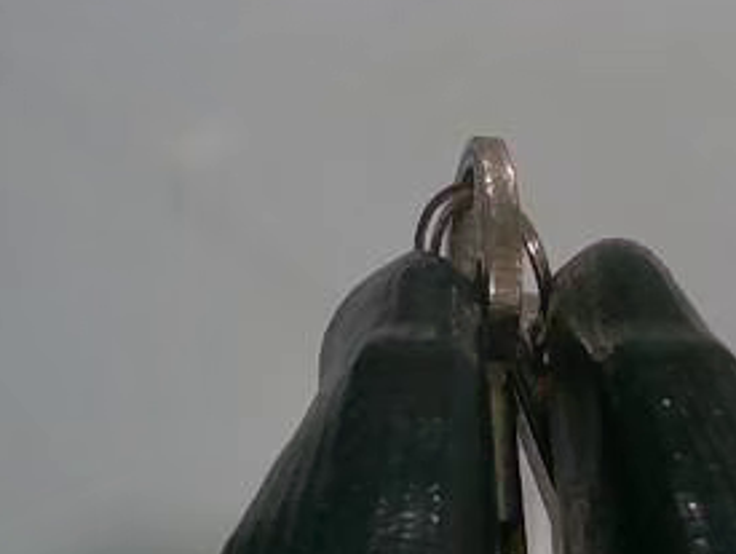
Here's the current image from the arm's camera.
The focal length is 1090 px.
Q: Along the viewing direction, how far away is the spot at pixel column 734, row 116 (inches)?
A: 9.9 in
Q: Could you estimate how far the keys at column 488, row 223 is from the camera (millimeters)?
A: 107 mm
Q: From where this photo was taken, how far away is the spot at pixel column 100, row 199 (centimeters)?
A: 22.2 cm
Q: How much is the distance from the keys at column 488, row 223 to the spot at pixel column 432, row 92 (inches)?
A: 6.1 in
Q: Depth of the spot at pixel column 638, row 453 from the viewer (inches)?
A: 2.6 in
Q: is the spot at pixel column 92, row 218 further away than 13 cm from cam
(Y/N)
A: Y
